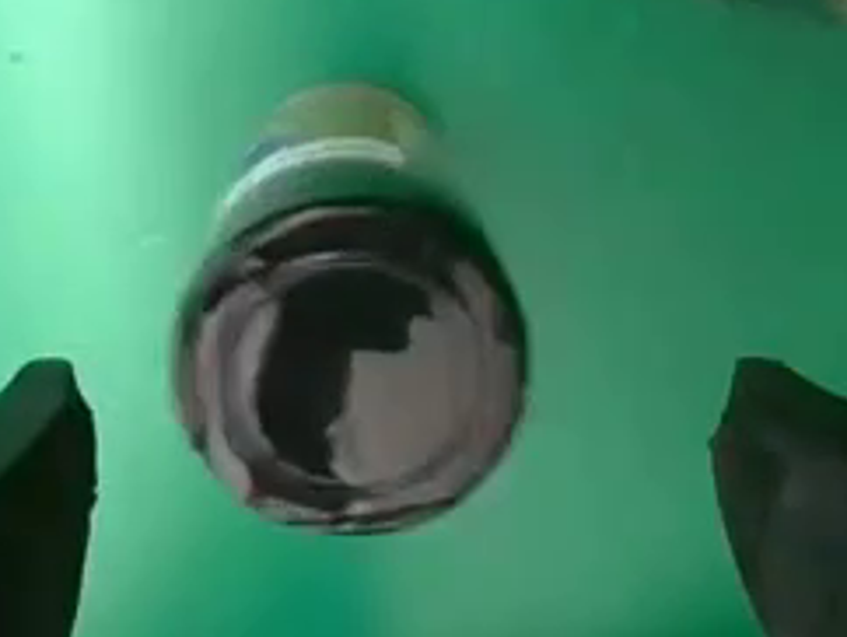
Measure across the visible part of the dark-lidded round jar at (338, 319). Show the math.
Real size ≈ 4.0 cm
Edges: (175, 407), (484, 242)
Size in pixels = √((484 − 175)² + (407 − 242)²) = 350 px
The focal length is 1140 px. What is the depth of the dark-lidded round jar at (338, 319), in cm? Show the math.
Depth = focal length × real size ÷ size in pixels = 1140 × 4.0 ÷ 350 = 13.0 cm
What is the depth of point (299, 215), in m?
0.130
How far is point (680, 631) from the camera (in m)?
0.256
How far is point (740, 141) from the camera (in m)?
0.230
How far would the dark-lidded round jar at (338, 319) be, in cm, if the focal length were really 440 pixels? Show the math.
Depth = focal length × real size ÷ size in pixels = 440 × 4.0 ÷ 350 = 5.0 cm
